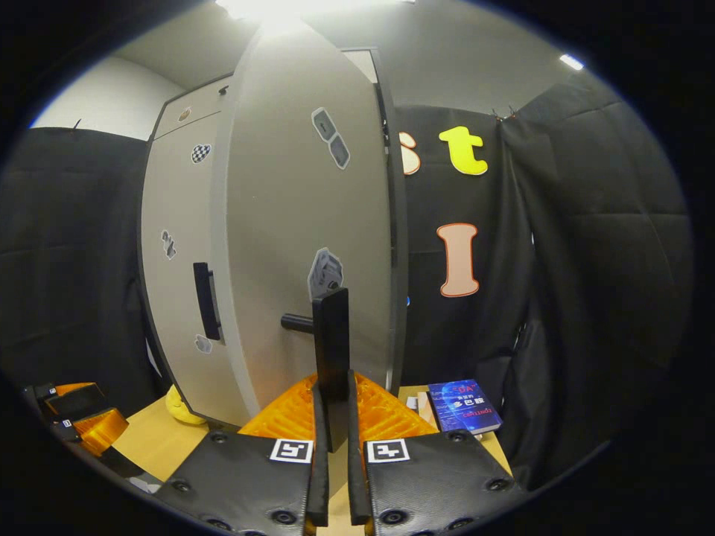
How far does the camera sit from the point at (319, 311)? Round it.
13 cm
Compare the point at (147, 332) with the point at (242, 196): which one is closer to the camera?
The point at (242, 196)
Compared to the point at (268, 186), how much farther from the lens is the point at (151, 222)? Round it.
19 cm
What's the range from the camera to the point at (431, 239)? Round it.
87 cm
What distance is the point at (511, 193) from the camera at? Round it.
80 cm
Distance, the point at (431, 239) to the point at (242, 196)? Round it.
83 cm
